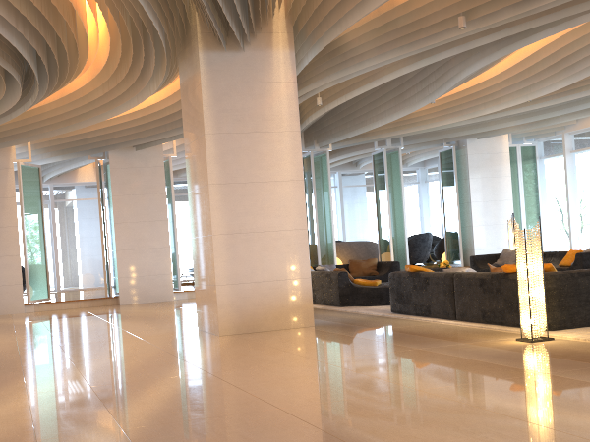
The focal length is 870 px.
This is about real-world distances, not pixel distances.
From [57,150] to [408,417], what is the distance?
17019mm

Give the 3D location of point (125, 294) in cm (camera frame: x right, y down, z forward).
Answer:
(-387, 167, 1981)

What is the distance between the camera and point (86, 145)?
65.1 feet

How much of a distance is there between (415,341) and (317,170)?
46.1 feet

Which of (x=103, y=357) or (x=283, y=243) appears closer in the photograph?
(x=103, y=357)

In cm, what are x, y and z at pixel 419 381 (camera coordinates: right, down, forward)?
(89, 115, 621)

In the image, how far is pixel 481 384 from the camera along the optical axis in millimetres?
5909

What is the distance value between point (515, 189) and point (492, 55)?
1160 cm

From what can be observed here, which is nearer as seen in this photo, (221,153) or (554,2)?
(554,2)

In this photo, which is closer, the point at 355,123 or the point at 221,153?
the point at 221,153

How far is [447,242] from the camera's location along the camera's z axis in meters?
23.7

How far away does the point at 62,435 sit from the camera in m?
5.14

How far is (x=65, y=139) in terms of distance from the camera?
64.4ft

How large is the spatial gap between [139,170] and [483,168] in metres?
8.98

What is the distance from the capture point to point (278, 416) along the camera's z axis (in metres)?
5.26

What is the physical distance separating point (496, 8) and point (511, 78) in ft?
20.9

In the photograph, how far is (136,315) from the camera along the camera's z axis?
1572 cm

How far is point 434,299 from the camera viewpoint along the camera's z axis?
10820mm

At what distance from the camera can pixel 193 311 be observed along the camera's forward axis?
15682mm

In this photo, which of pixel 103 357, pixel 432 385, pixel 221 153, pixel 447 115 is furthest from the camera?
pixel 447 115

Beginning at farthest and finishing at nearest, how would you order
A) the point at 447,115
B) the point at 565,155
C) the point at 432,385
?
the point at 565,155 → the point at 447,115 → the point at 432,385

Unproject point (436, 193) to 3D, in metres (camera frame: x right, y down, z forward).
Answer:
(4.86, -0.96, 30.16)

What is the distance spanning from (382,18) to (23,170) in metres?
11.1
